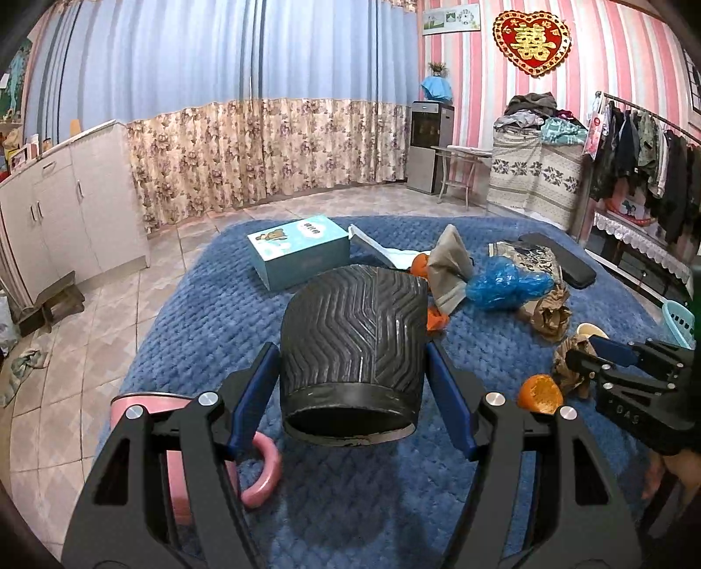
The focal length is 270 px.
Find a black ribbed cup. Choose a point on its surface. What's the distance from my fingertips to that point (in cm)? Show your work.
Where the fingertips would meet: pixel (349, 349), depth: about 13.1 cm
Black ribbed cup: pixel (354, 328), depth: about 10.3 cm
Forward = object depth - fingertip depth = 10.3 - 13.1 = -2.8 cm
Right of the fingertips: about 0.2 cm
Down from the fingertips: about -1.5 cm
Straight-line distance = sqrt(forward^2 + right^2 + down^2) = sqrt((-2.8)^2 + 0.2^2 + (-1.5)^2) = 3.2 cm
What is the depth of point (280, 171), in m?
2.27
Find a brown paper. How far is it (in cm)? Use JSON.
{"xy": [548, 314], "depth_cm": 22.0}
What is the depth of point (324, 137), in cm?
233.8
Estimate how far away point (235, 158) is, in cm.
192.3
